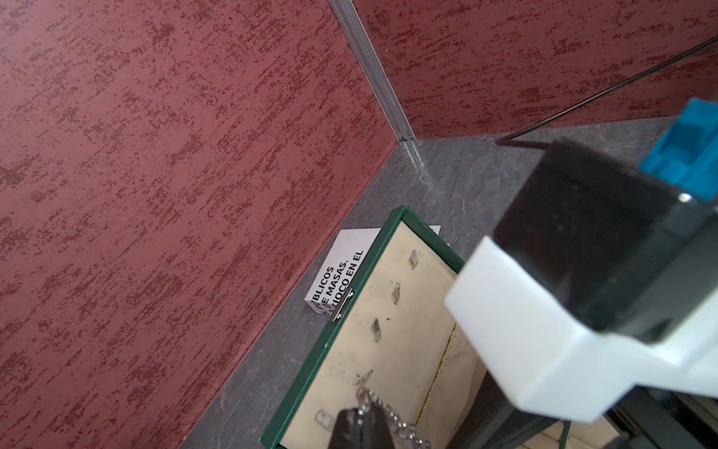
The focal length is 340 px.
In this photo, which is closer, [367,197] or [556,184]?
[556,184]

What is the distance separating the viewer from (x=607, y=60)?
22.27 inches

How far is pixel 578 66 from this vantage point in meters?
0.595

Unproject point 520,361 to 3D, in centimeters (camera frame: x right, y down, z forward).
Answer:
(3.0, 2.4, 6.2)

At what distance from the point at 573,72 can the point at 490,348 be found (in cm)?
70.0

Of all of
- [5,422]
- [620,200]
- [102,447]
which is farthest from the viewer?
[102,447]

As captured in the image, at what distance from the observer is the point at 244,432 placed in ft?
1.740

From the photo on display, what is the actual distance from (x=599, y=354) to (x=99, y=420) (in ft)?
2.304

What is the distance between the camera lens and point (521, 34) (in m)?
0.613

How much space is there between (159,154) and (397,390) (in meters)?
0.499

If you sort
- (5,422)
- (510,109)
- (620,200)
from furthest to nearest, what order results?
(510,109) > (5,422) > (620,200)

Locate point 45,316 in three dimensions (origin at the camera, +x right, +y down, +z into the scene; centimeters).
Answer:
(-43.9, 12.1, 47.1)

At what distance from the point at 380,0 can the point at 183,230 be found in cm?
58.6

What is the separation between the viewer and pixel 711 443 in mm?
99

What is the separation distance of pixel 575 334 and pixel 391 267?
287mm

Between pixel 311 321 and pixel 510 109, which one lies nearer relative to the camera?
pixel 311 321

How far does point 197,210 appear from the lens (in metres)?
0.600

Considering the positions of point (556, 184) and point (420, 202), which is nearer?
point (556, 184)

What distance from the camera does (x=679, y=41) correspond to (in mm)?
498

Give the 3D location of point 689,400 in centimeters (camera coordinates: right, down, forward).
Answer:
(10.0, 5.0, 10.1)

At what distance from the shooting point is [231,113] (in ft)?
2.062

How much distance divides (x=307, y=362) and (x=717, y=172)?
274mm

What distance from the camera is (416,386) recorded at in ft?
1.077
